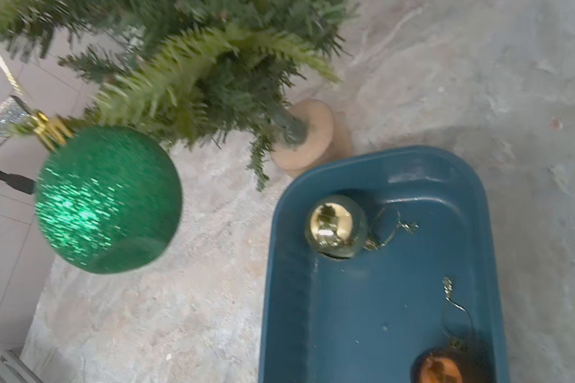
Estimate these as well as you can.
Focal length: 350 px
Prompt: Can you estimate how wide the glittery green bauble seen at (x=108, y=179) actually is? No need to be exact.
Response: Somewhere near 5 centimeters.

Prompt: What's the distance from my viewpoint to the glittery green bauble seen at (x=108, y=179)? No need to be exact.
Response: 12 centimeters from the camera.

